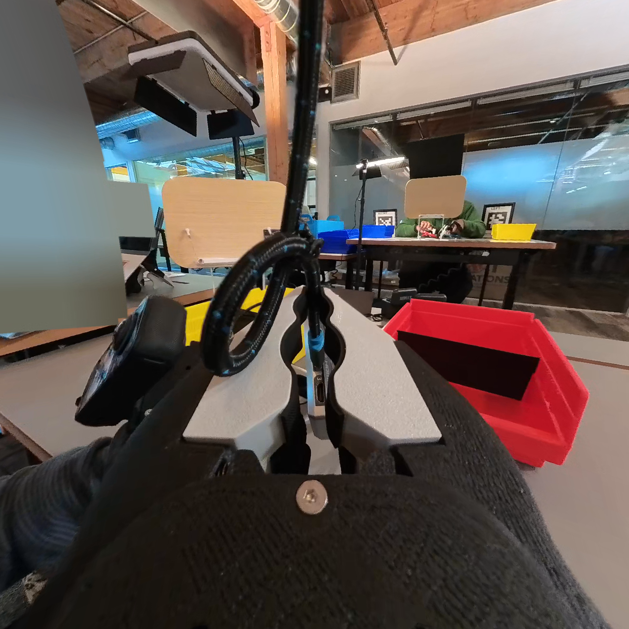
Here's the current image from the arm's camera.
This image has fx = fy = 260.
depth at point (455, 400): 0.07 m
point (440, 255) ↔ point (363, 173) distance: 0.73 m
camera range to point (579, 99): 2.76 m
depth of point (440, 255): 1.71 m
point (363, 173) depth: 1.70 m
point (398, 81) distance from viewpoint: 3.33 m
